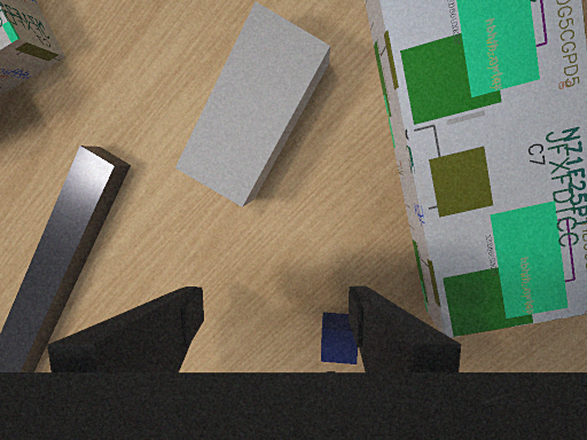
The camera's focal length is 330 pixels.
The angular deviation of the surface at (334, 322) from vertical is 0°.
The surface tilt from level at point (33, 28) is 90°.
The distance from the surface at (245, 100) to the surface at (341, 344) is 133 mm.
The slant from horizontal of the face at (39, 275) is 0°.
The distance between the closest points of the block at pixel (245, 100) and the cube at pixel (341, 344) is 77 mm.
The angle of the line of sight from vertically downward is 12°.
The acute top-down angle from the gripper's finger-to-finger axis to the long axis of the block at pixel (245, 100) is 60°.
